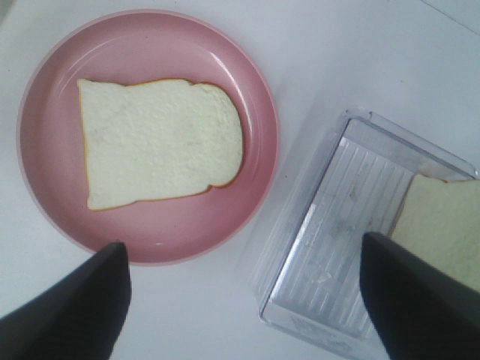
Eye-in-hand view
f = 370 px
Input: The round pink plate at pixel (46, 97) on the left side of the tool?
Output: yes
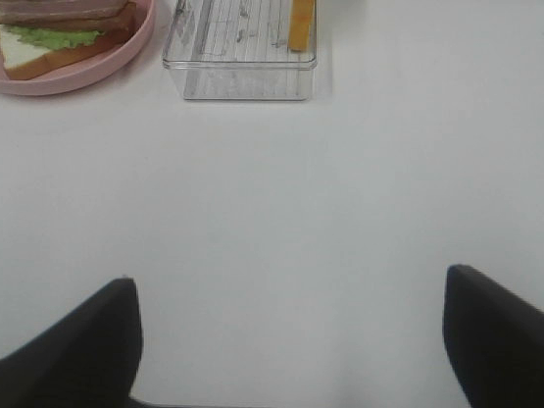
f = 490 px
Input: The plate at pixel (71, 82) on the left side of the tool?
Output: yes
